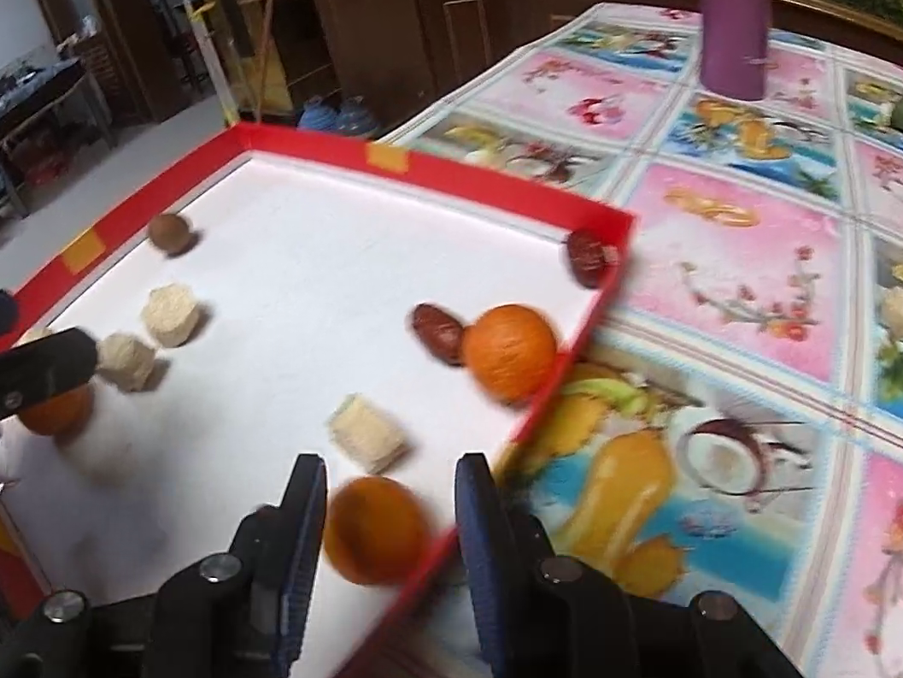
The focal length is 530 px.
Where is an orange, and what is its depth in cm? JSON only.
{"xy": [509, 344], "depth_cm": 16.3}
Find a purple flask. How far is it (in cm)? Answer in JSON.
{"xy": [741, 48], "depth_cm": 29.4}
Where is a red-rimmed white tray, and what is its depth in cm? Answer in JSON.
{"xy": [324, 240], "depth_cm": 25.9}
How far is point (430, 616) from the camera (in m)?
0.138
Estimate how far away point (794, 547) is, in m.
0.119
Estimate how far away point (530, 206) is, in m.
0.232
